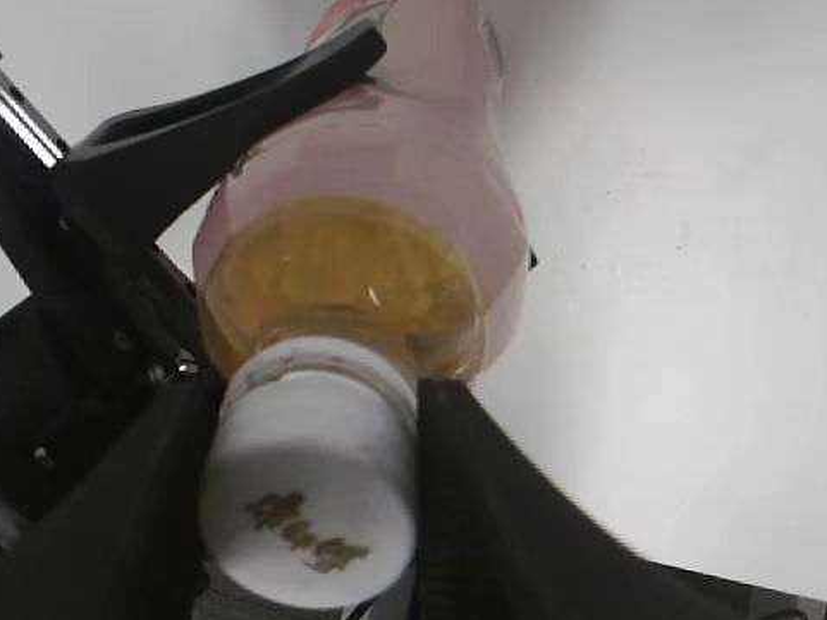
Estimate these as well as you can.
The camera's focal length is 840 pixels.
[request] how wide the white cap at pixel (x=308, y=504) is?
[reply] 2.6 centimetres
